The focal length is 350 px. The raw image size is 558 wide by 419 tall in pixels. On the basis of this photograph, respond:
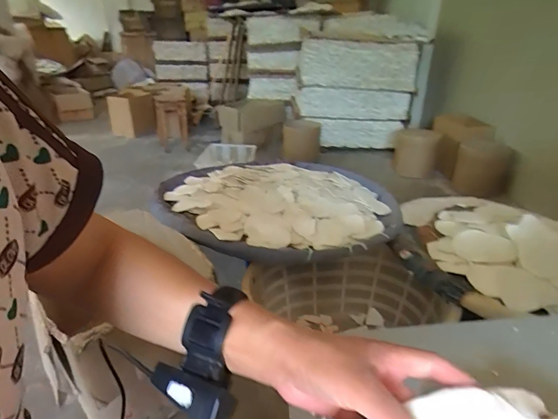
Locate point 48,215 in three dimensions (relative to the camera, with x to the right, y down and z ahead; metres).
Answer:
(-0.155, 0.004, 0.239)

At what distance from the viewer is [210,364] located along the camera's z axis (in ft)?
0.927

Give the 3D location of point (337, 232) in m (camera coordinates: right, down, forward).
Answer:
(0.186, 0.074, 1.124)

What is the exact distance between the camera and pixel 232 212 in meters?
1.231

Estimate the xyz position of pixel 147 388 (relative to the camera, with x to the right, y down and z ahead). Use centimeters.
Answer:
(-29.2, 40.0, 79.2)

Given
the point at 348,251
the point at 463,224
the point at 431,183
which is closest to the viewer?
the point at 348,251

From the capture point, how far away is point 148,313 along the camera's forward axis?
0.300 m

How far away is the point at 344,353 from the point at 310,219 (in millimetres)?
949

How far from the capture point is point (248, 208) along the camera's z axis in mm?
1242

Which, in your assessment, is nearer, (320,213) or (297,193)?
(320,213)

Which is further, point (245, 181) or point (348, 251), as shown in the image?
point (245, 181)

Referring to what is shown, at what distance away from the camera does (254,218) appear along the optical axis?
1193mm

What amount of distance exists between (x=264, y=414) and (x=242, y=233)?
0.504 m

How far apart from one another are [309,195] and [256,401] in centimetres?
73.0

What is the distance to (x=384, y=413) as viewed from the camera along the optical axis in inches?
9.11

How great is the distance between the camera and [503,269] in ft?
3.093

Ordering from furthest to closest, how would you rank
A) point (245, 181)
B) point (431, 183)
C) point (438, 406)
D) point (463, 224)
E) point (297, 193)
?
point (431, 183) → point (245, 181) → point (297, 193) → point (463, 224) → point (438, 406)

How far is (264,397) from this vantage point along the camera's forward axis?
93.2 centimetres

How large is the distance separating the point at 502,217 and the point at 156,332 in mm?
1262

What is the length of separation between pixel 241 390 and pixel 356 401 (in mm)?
805

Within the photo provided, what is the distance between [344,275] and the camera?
1.265 meters

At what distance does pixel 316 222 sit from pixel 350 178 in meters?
0.474

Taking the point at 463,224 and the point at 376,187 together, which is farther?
the point at 376,187
